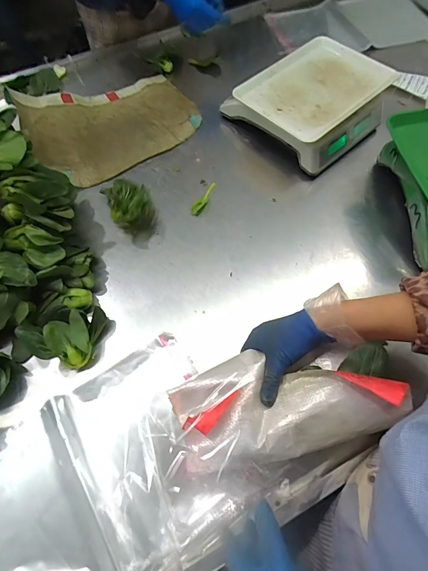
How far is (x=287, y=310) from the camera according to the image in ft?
1.835

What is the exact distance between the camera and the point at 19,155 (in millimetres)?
517

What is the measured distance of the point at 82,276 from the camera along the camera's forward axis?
1.762 feet

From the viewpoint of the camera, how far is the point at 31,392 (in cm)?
49.4

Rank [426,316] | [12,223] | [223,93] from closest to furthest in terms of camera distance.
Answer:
[426,316]
[12,223]
[223,93]

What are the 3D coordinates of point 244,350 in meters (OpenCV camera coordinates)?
(0.042, 0.089, 0.449)

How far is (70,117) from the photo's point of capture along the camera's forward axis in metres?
0.690

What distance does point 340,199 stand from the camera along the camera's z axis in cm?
65.0

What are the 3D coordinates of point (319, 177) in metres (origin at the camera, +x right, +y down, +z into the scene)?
(0.213, -0.218, 0.661)

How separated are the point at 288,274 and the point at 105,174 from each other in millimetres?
417

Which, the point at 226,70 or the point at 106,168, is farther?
the point at 226,70

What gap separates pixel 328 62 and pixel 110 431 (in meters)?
0.791

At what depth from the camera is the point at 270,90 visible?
0.642 metres

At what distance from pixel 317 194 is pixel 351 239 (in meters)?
0.116

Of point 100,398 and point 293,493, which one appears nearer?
point 293,493

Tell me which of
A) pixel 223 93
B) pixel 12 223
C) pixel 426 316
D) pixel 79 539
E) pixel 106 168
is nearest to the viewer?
pixel 426 316

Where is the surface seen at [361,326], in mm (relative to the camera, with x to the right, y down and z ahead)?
(175, 48, 387)

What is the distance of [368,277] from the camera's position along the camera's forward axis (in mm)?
564

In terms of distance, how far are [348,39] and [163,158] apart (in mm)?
578

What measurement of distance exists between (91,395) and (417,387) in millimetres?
463

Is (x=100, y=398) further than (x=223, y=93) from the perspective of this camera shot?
No

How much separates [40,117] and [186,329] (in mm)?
522

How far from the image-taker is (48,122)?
66.3 cm
